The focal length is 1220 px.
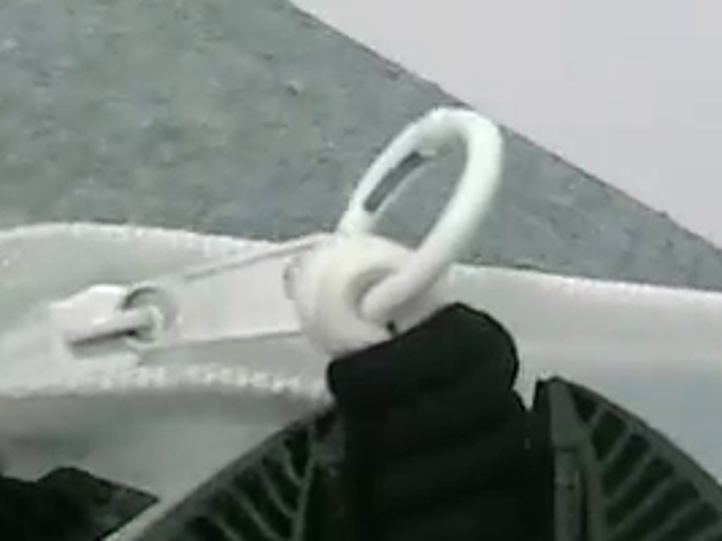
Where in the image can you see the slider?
(117,317)

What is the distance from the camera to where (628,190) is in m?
0.52

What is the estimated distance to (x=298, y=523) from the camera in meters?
0.11

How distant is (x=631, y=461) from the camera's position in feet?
0.38

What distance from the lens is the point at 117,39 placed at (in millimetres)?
500

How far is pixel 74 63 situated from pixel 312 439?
0.38 m

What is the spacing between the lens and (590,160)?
1.744ft

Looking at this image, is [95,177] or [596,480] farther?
[95,177]

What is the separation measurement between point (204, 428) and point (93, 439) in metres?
0.02

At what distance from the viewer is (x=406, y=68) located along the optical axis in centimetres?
54.0

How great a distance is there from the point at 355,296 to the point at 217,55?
388mm

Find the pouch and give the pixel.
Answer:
[685, 312]

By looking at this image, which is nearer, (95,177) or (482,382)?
(482,382)

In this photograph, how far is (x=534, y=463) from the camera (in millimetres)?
126

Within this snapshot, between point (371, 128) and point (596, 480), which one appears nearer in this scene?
point (596, 480)

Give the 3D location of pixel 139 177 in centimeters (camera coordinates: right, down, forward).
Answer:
(-7.6, -3.3, 44.1)

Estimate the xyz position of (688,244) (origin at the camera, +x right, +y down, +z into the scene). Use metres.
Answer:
(0.137, -0.010, 0.500)

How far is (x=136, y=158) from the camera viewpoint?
44.8 cm

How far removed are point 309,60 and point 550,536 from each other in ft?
1.38
